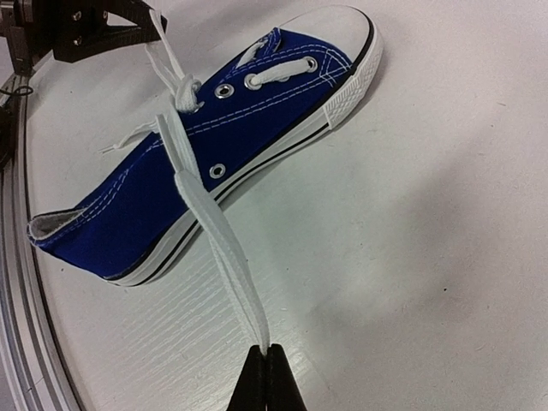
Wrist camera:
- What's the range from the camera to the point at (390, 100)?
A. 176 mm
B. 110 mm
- A
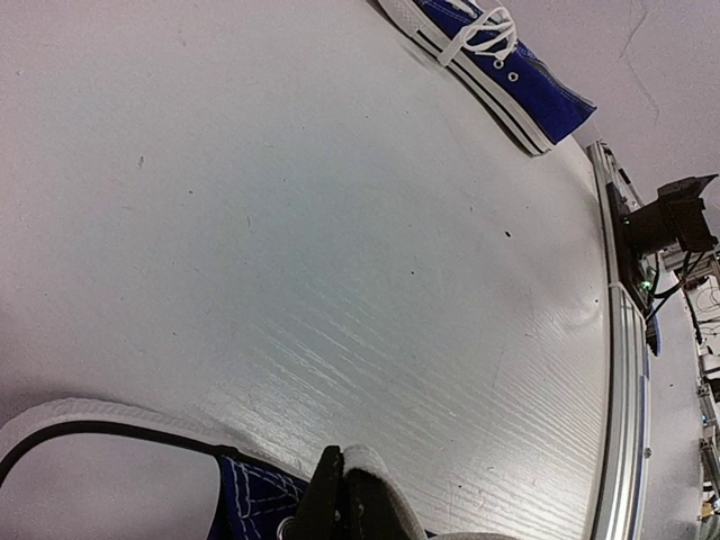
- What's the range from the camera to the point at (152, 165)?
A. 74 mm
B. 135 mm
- B
